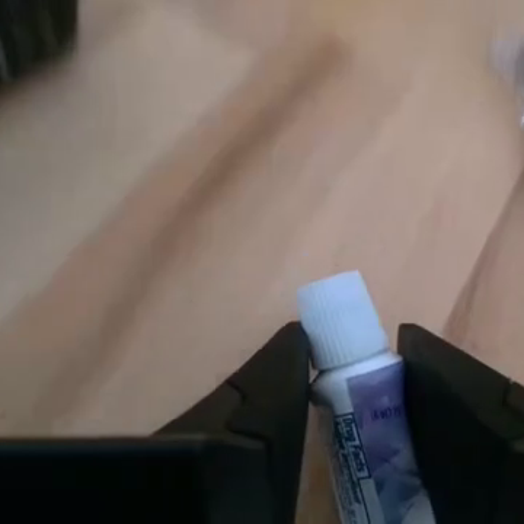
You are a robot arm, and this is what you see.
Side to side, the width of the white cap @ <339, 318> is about 1.5 cm.
